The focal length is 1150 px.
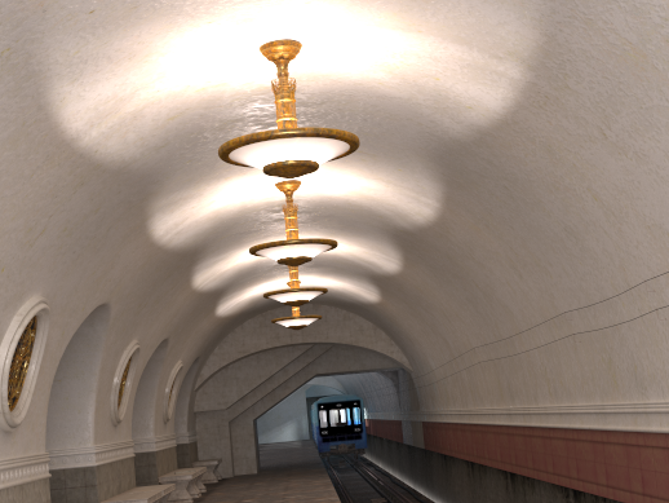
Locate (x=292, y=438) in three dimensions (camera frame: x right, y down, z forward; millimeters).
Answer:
(-2375, 10602, 64339)

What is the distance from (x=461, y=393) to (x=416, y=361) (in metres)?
5.18

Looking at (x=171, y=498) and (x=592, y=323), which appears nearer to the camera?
(x=592, y=323)

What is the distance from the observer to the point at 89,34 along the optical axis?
694cm

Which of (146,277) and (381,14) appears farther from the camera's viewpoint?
(146,277)

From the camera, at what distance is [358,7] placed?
24.8 feet

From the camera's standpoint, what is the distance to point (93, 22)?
6.82 m

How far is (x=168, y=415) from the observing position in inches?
868

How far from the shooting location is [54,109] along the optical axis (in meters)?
7.63

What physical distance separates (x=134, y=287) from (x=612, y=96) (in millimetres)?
8161

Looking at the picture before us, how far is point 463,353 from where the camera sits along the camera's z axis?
62.3 feet

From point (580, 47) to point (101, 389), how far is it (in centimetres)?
951

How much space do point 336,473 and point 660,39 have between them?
38114mm

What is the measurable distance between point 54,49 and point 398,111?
3.71 m

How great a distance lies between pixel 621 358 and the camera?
33.4 feet

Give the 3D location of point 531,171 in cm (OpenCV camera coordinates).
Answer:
(164, -66, 960)

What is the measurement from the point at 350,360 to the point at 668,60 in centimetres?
2364

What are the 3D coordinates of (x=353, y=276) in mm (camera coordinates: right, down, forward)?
(344, 454, 20930)

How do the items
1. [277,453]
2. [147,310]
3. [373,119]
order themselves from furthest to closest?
1. [277,453]
2. [147,310]
3. [373,119]

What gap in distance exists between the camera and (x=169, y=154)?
1028 centimetres

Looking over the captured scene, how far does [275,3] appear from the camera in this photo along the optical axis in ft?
24.5

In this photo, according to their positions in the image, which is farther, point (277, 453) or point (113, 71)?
point (277, 453)

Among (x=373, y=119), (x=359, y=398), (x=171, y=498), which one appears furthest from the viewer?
(x=359, y=398)
